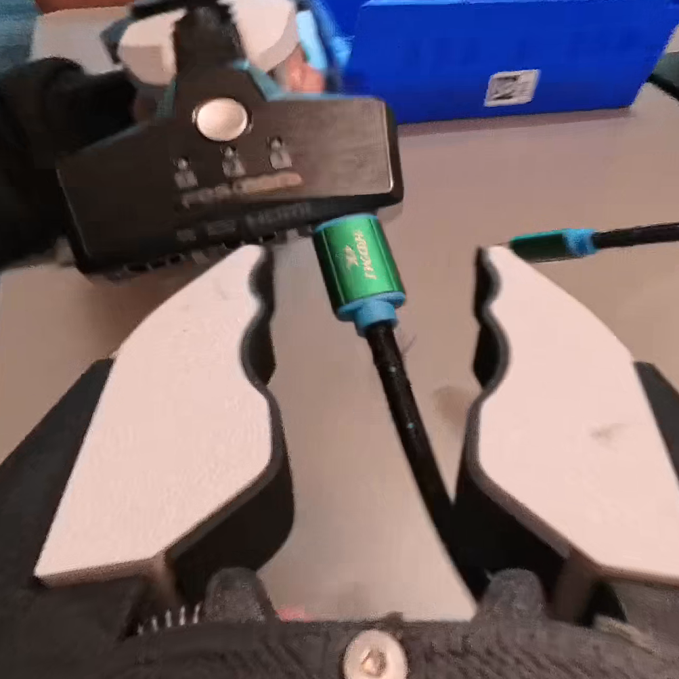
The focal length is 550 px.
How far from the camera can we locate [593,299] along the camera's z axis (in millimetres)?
326

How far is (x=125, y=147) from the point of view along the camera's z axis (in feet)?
0.498

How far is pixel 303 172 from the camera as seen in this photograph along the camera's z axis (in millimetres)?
147

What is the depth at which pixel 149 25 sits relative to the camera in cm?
22.1

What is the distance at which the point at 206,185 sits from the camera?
14.8 cm

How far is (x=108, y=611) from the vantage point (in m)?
0.063

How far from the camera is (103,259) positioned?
0.148m

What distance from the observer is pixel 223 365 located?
0.092 m

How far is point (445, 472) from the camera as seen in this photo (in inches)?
10.14
